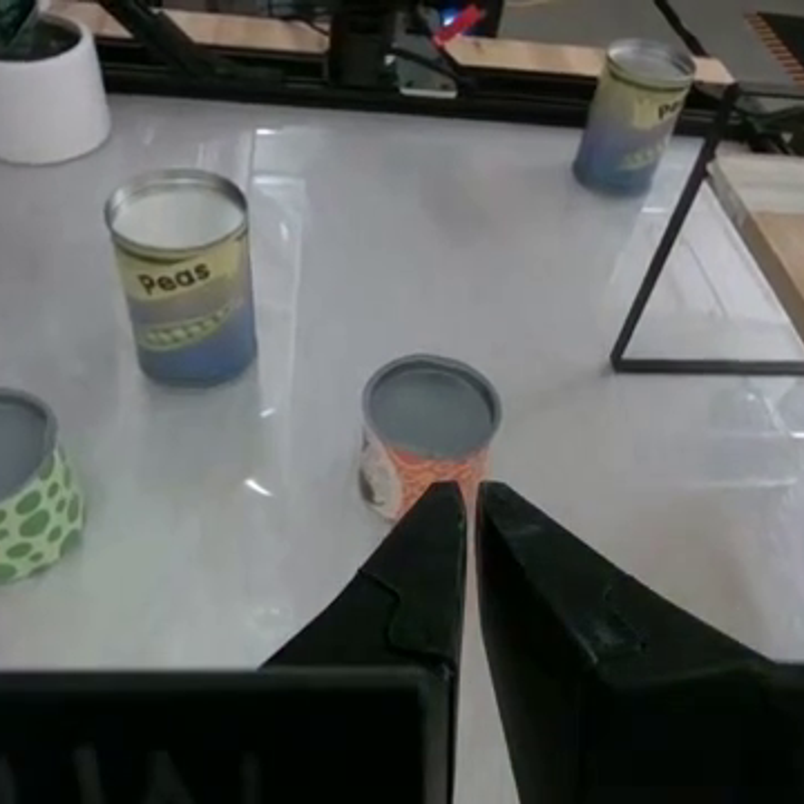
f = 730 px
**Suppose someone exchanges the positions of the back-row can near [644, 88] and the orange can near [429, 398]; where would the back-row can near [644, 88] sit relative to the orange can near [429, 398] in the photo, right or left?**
left

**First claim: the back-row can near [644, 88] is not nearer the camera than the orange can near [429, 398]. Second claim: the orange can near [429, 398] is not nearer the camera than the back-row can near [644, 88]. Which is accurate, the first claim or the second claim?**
the first claim

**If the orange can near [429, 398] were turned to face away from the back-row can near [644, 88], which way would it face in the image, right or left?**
left

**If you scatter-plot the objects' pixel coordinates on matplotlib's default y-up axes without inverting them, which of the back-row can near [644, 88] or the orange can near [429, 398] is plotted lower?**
the back-row can

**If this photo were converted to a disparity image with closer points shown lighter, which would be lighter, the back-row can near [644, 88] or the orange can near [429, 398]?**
the orange can

